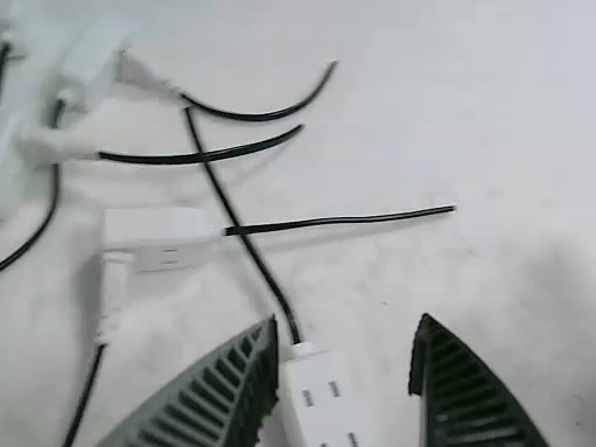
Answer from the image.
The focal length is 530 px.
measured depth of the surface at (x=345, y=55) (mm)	315
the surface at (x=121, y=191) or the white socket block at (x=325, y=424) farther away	surface at (x=121, y=191)
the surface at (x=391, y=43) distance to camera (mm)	324
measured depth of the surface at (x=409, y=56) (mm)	322
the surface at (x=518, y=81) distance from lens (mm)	325
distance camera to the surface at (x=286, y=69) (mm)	304
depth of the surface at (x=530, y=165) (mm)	298
